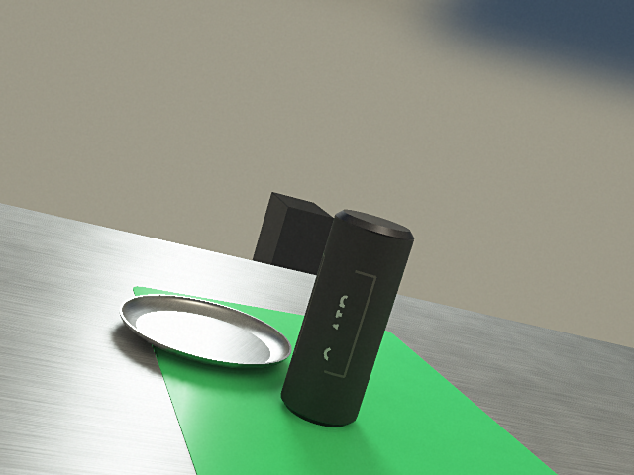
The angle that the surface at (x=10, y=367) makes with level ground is 0 deg.
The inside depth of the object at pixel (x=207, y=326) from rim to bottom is 0.3 in.
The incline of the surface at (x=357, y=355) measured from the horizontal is 90 deg.
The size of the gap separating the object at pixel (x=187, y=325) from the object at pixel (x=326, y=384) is 0.9 in.
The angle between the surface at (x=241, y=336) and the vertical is 90 deg.
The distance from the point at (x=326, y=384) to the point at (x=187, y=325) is 6.2 in.
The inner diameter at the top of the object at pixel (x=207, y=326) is 5.1 in.
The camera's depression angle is 9 deg.
